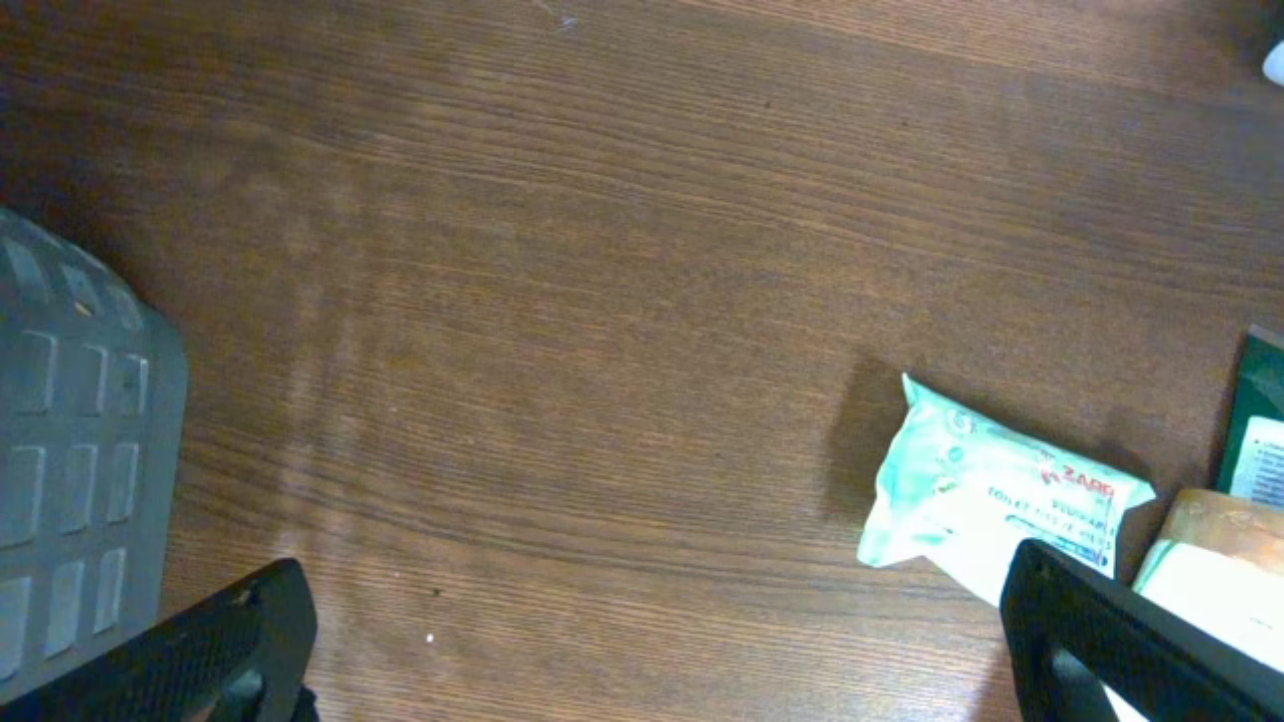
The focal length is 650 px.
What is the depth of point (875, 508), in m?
0.271
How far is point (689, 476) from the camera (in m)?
0.290
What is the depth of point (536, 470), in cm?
28.7
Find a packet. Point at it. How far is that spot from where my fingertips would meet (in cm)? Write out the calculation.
Where the fingertips would meet: at (636, 593), depth ≈ 9.5 cm
Packet: at (984, 488), depth ≈ 26.3 cm
Ahead = object depth - fingertip depth = 26.3 - 9.5 = 16.8 cm
Right of the fingertips ≈ 14.0 cm
Down from the fingertips ≈ 1.7 cm
Total distance = √(ahead² + right² + down²) = √(16.8² + 14.0² + 1.7²) = 21.9 cm
